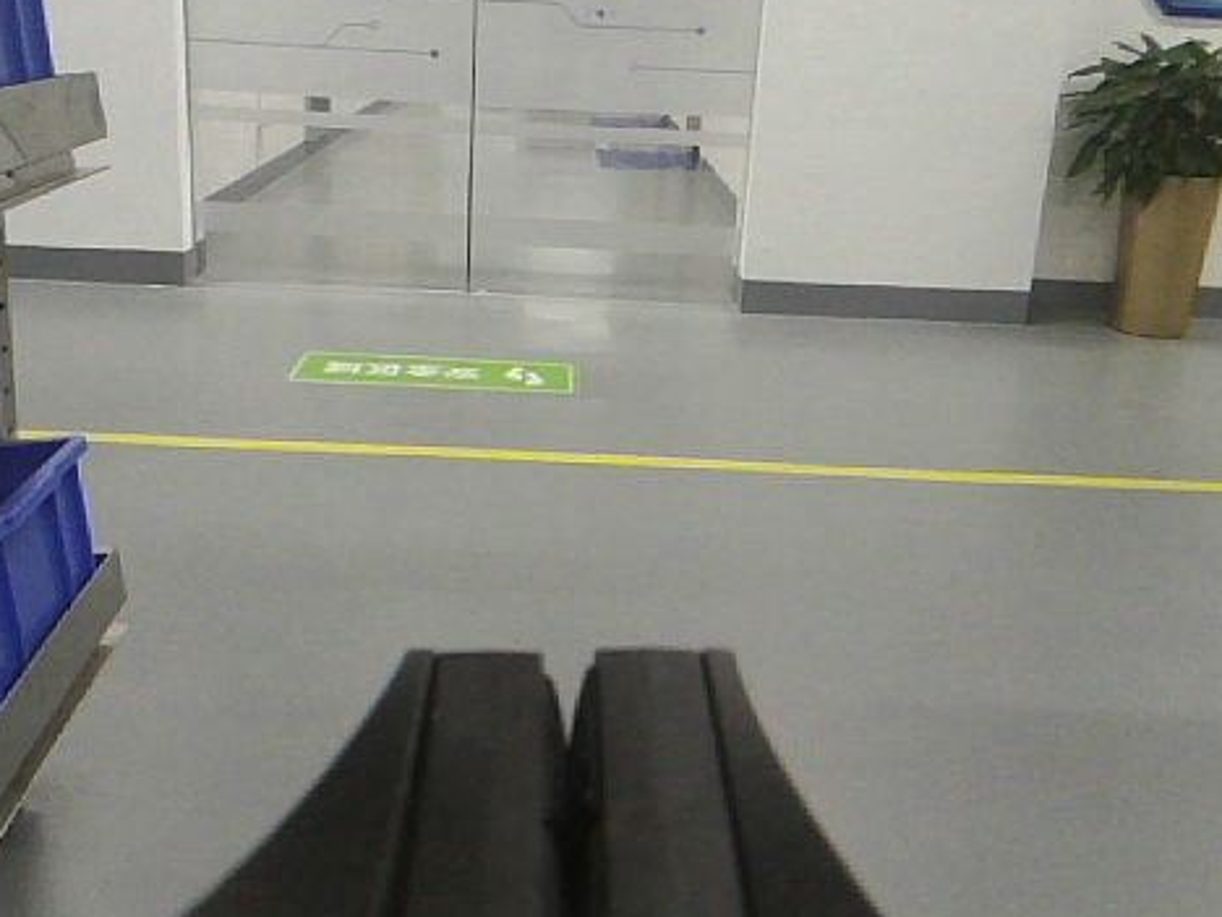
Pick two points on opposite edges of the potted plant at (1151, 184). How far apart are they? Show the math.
Physical size ≈ 83.3 cm
Endpoints: (1115, 295), (1200, 40)
Size in the image = √((1200 - 1115)² + (295 - 40)²) = 269 px
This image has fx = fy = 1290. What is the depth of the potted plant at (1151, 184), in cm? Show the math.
Depth = focal length · physical size / size in the image = 1290 · 83.3 / 269 = 399.5 cm
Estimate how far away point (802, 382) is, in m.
3.50
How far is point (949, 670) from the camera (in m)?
2.04
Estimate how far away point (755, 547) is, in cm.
244.7
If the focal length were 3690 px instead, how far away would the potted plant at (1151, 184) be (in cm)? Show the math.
Depth = focal length · physical size / size in the image = 3690 · 83.3 / 269 = 1142.7 cm
